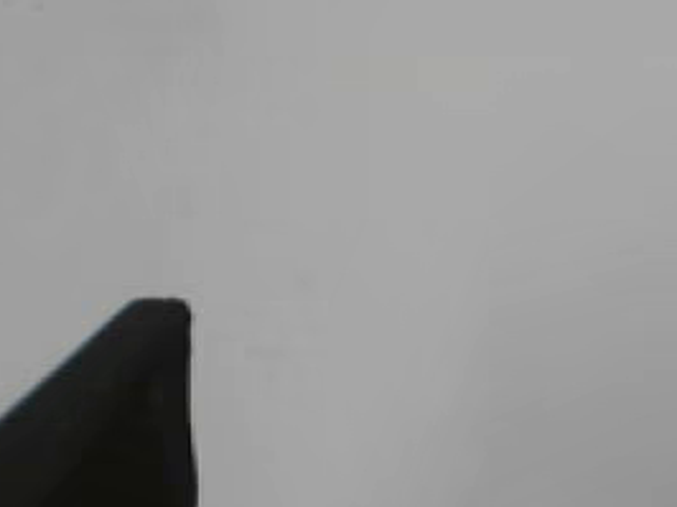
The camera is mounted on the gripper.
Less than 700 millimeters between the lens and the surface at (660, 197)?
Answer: yes
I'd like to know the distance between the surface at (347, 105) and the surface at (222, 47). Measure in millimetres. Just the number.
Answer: 56
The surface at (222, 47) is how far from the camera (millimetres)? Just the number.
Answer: 476
